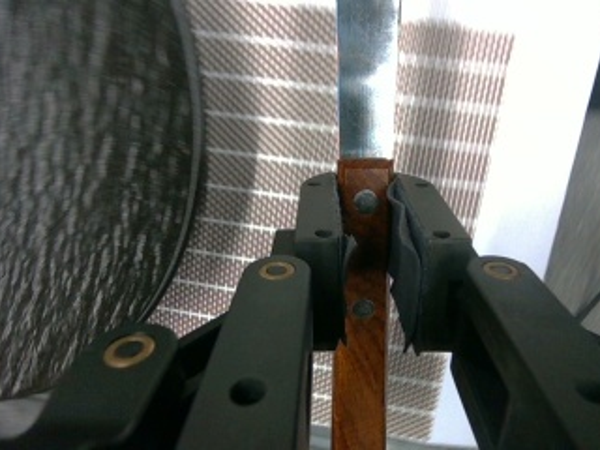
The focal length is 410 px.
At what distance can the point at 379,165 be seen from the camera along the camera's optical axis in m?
0.10

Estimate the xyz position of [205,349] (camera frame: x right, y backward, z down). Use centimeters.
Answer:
(-1.6, -7.1, 2.1)

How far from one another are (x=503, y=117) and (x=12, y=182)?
0.567 ft

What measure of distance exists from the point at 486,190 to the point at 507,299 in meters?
0.08

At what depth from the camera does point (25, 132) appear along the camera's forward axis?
0.490 feet

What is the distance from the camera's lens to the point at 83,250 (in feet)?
0.50

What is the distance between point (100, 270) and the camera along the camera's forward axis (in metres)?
0.15

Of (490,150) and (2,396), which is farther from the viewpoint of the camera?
(2,396)

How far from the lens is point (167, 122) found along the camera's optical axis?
131mm

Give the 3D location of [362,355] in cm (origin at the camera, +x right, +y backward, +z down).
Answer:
(1.6, -10.2, 3.3)

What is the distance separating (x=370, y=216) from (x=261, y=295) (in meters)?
0.04

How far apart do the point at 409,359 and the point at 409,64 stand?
107mm

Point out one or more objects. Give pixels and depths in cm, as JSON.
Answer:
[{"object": "blade", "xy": [368, 85], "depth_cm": 9.8}]

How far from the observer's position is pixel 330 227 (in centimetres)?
8.3

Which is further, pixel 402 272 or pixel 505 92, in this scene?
pixel 505 92

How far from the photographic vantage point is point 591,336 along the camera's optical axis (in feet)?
0.18

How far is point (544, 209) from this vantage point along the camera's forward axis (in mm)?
135

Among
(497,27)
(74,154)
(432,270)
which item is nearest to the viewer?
(432,270)
